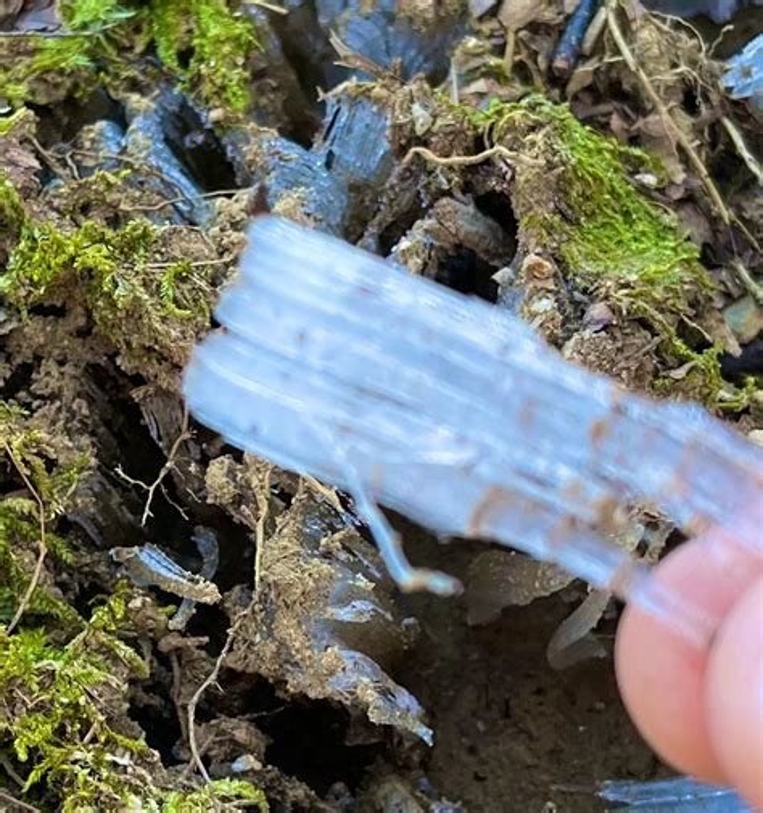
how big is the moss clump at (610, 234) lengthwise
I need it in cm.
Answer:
roughly 3.6 centimeters
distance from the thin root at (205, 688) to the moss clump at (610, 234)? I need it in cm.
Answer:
roughly 5.9 centimeters
